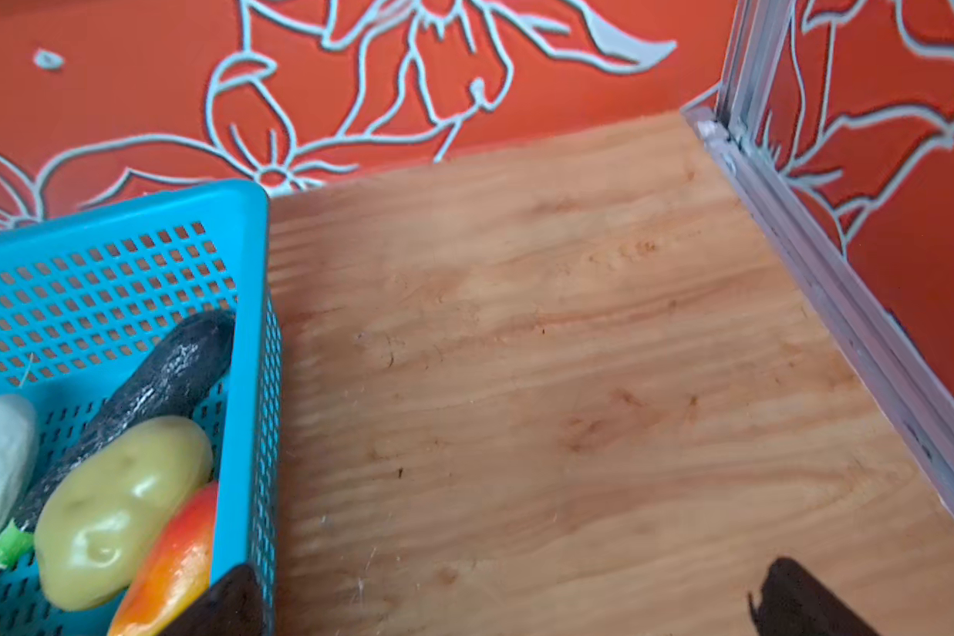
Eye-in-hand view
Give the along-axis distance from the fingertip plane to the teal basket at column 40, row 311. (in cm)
23.3 centimeters
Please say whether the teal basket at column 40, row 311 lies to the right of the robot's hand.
no
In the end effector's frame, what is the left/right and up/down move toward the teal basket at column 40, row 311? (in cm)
left 30.0 centimeters, down 7.4 centimeters
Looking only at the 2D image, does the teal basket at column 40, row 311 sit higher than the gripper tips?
yes
